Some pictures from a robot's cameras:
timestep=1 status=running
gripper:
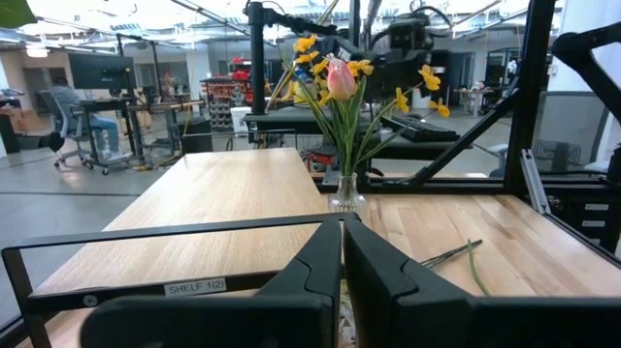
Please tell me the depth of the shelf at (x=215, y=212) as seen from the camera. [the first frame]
11.3 in.
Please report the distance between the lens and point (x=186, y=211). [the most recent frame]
11.6 in.
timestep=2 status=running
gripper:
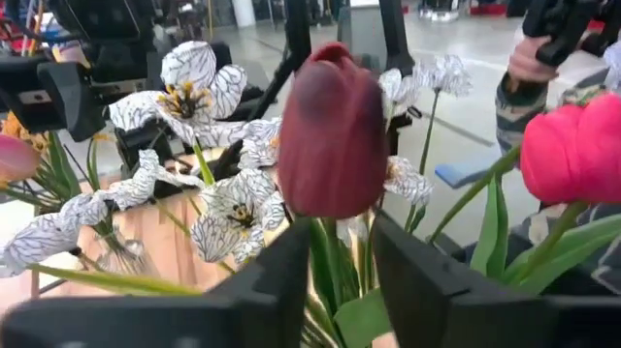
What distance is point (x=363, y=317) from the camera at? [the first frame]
3.1 in.
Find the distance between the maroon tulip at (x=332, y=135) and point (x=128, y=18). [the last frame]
10.3 in.
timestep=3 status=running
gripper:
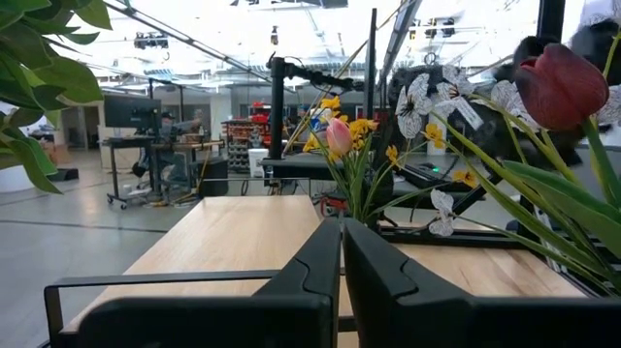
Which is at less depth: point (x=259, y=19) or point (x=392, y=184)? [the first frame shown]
Point (x=392, y=184).
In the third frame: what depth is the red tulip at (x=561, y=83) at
12.1 in.
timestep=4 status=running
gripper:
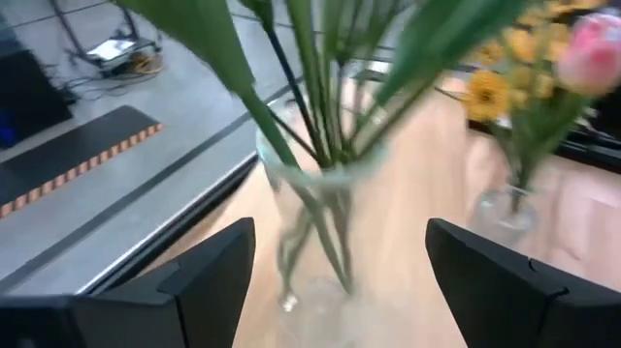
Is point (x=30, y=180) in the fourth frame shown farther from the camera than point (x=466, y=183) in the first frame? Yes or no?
Yes.
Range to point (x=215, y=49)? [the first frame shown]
162.4 in.
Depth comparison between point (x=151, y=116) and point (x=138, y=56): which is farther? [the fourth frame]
Point (x=138, y=56).
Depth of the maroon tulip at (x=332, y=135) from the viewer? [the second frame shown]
3.7 in.
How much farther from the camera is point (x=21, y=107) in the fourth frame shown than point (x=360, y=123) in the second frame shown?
73.3 in.
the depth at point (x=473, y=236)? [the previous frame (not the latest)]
30.2 in.
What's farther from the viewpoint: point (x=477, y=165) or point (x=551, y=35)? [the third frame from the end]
Point (x=477, y=165).
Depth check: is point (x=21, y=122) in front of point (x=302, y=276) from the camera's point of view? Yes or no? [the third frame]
No.
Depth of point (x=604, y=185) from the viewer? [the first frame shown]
28.4 in.
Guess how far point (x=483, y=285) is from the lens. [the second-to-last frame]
22.3 in.
